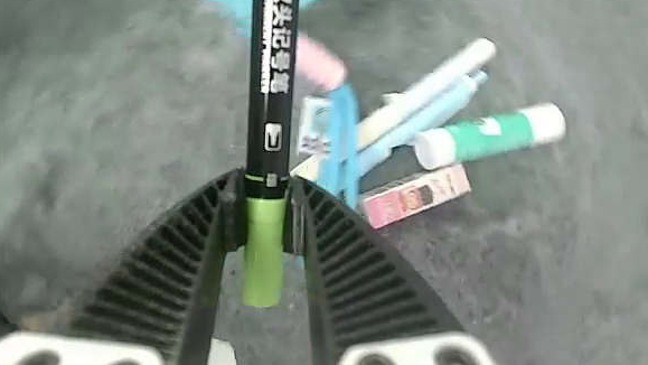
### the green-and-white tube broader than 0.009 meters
yes

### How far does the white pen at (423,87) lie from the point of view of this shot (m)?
0.270 meters

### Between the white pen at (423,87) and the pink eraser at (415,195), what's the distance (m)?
0.057 meters

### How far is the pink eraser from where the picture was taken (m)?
0.260 meters

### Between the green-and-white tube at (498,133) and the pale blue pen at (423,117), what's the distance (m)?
0.039 meters

